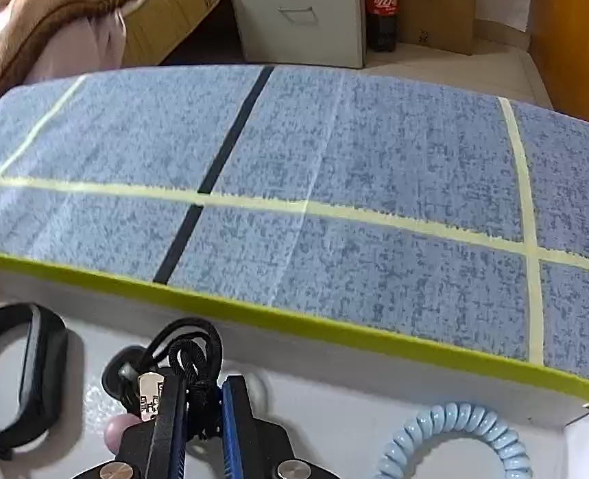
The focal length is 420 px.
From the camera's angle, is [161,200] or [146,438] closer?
[146,438]

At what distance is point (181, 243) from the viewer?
18.0 cm

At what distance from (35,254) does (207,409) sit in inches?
5.22

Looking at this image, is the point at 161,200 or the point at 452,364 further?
the point at 161,200

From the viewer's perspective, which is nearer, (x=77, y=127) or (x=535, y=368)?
(x=535, y=368)

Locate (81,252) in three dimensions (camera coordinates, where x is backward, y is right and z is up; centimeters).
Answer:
(-18.0, -9.9, -0.5)

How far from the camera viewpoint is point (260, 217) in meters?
0.185

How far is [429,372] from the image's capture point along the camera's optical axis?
0.116 meters

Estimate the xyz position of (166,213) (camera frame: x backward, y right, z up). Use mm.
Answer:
(-192, -60, 13)

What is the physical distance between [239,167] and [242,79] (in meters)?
0.087

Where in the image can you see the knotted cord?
[193,353]

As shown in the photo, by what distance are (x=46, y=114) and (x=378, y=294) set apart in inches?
10.59

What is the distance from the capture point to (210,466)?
11.7cm

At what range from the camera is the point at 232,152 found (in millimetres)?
215

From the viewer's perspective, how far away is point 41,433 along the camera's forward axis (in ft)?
0.385

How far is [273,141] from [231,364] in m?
0.123

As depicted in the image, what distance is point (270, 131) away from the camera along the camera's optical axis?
0.223m

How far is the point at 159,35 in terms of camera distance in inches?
34.63
